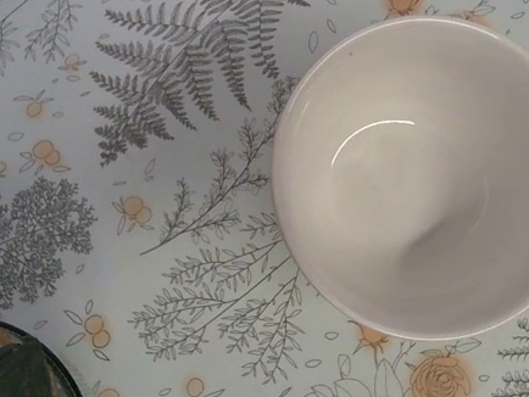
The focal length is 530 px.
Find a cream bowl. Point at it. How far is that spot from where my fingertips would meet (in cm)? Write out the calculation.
Where the fingertips would meet: at (291, 369), depth: about 9.5 cm
Cream bowl: at (432, 156), depth: about 23.8 cm
Forward = object depth - fingertip depth = 23.8 - 9.5 = 14.3 cm
Right of the fingertips: about 6.6 cm
Down from the fingertips: about -4.5 cm
Straight-line distance = sqrt(forward^2 + right^2 + down^2) = sqrt(14.3^2 + 6.6^2 + (-4.5)^2) = 16.4 cm
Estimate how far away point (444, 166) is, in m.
0.238
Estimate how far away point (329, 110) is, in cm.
21.1
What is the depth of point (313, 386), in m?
0.246
